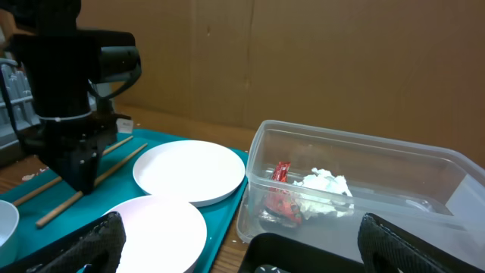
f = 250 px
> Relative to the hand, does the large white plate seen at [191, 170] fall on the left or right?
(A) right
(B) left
B
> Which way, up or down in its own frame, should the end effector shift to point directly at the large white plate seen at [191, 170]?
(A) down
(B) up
A
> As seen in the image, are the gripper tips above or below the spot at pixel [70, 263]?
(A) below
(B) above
B
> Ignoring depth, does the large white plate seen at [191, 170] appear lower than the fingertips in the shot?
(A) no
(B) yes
A
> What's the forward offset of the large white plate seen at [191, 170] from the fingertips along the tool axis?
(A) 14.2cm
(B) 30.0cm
B
